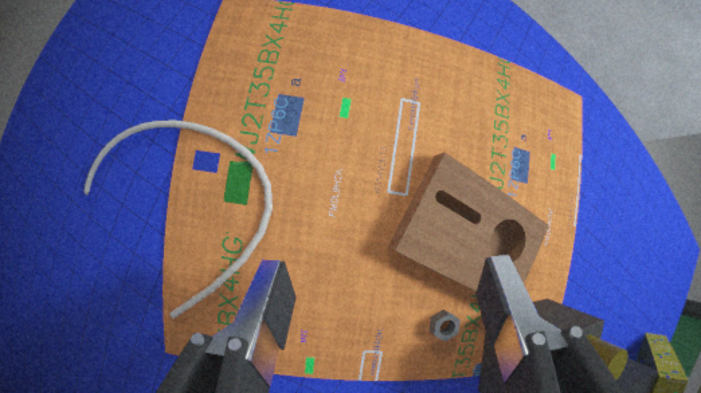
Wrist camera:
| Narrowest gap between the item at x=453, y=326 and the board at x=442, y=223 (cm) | 2 centimeters |
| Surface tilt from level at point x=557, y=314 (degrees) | 90° |
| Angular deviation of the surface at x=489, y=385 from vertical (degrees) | 0° |
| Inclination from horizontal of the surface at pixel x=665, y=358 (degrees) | 90° |
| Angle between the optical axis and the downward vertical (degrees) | 8° |
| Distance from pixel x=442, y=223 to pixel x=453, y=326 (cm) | 8 centimeters |
